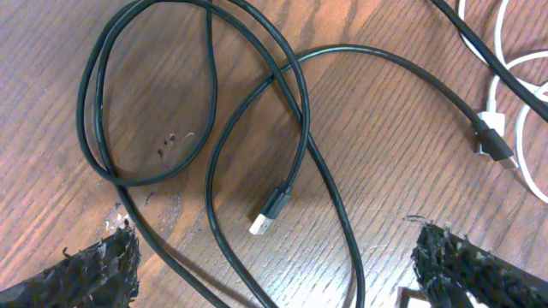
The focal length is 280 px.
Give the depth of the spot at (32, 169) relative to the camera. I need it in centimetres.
18.1 centimetres
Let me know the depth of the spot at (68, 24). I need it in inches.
7.6 inches
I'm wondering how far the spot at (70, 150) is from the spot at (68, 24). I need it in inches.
3.5 inches
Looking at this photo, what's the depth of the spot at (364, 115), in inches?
6.9 inches
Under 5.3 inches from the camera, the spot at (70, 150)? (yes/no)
no
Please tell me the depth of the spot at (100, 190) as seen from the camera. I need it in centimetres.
17.8 centimetres
